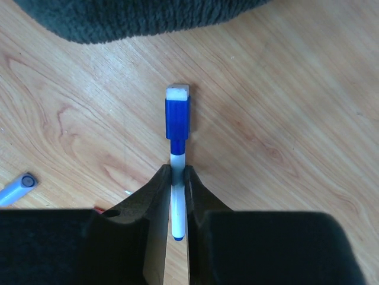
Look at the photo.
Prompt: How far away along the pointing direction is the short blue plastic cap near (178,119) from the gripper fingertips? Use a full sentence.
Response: The forward distance from the fingertips along the approach axis to the short blue plastic cap near (178,119) is 0.8 cm.

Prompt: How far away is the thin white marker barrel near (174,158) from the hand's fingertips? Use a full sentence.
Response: The separation between the fingertips and the thin white marker barrel near (174,158) measures 1.5 cm.

